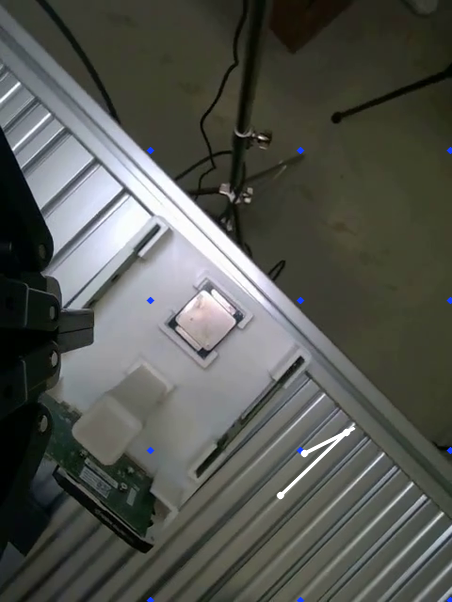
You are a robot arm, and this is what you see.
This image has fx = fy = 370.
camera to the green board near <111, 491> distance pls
Somewhere near 27.1 cm.
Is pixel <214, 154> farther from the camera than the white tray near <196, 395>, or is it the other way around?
The more distant is pixel <214, 154>.
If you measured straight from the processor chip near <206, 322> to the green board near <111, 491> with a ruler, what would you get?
Close to 14.9 cm.
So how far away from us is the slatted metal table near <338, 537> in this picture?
34.5 cm.
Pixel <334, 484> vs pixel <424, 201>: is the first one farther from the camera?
nope
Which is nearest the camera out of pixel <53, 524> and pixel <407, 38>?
Pixel <53, 524> is nearer.
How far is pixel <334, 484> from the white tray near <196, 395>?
approx 15.7 cm
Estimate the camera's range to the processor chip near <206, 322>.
Maybe 32.3 cm.
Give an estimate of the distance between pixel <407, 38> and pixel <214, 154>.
Roughly 80.9 cm in a straight line.
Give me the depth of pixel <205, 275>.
Around 32.7 cm.
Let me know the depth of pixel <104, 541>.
That's 33.9 cm.
